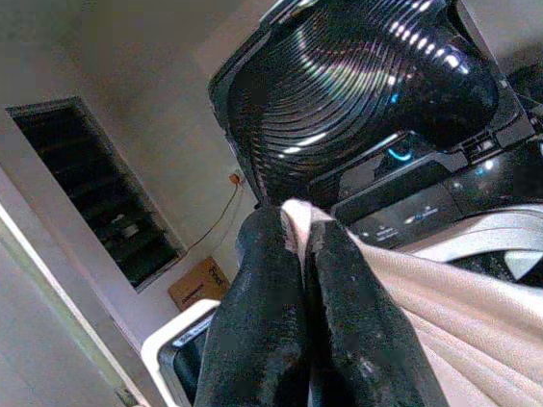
1. The raised machine lid at pixel column 363, row 88 — depth (meters)? Tell me briefly. Write can't see it for anything that's not in the picture.
I'd say 0.664 m.
